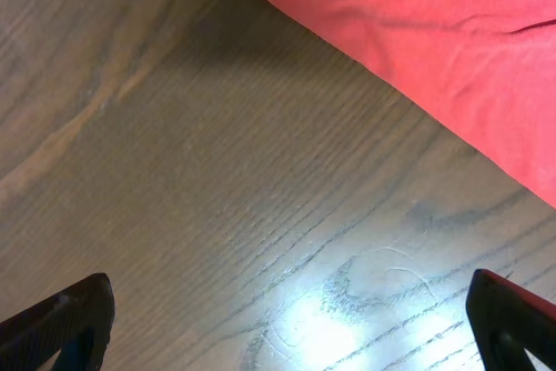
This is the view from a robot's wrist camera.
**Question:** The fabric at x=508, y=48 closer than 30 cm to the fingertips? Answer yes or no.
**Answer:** yes

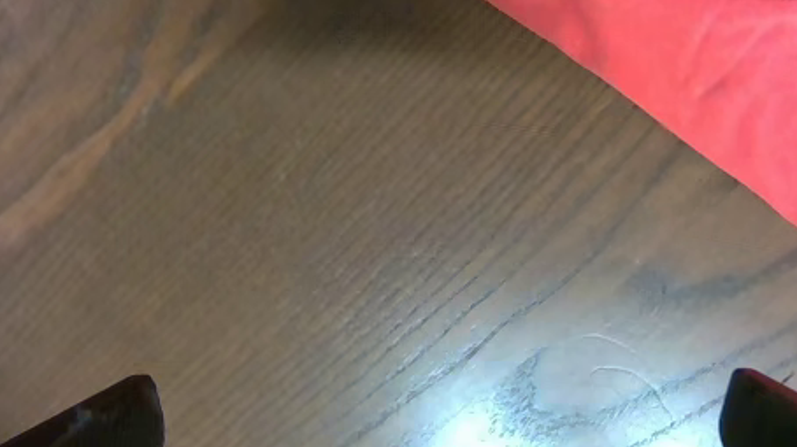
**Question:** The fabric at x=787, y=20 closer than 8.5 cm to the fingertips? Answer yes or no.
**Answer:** no

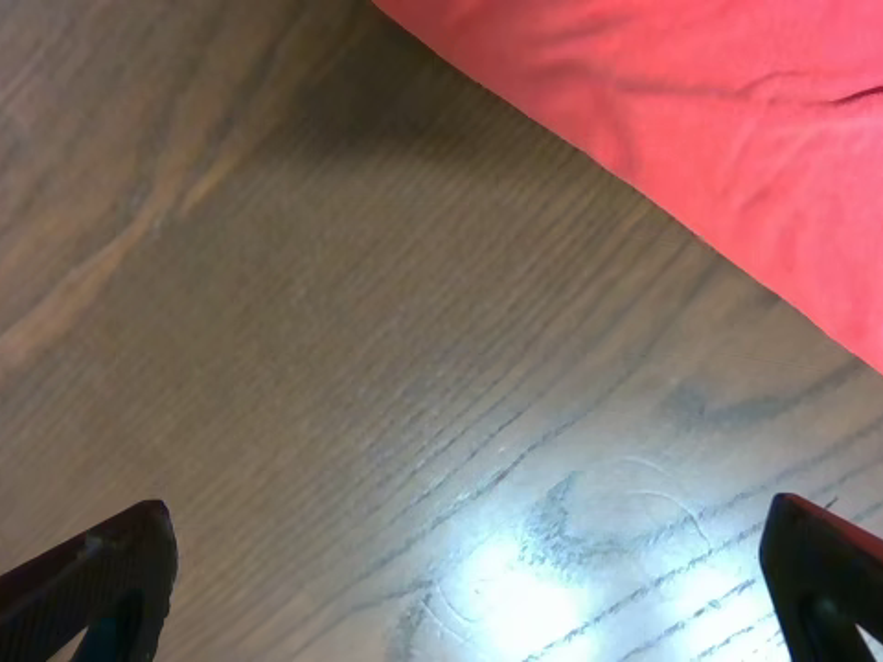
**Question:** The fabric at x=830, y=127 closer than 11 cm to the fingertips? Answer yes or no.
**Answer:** no

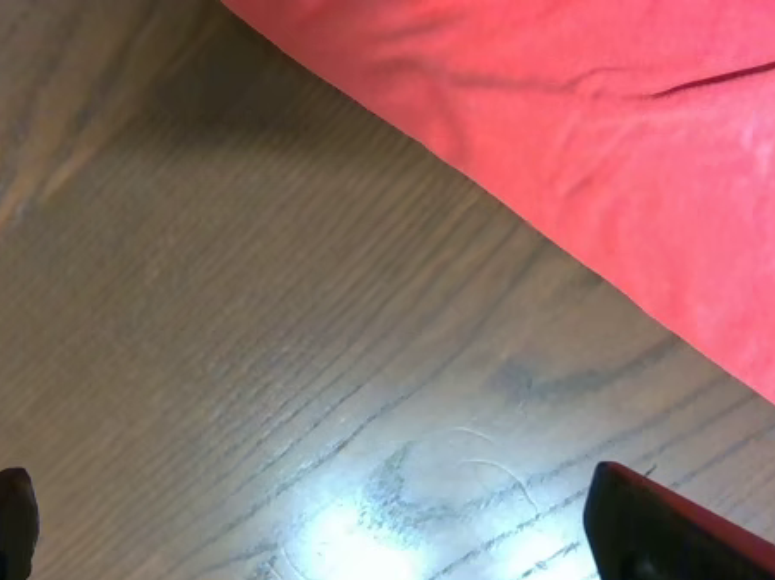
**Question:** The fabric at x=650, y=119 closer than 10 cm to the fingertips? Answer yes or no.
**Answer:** no

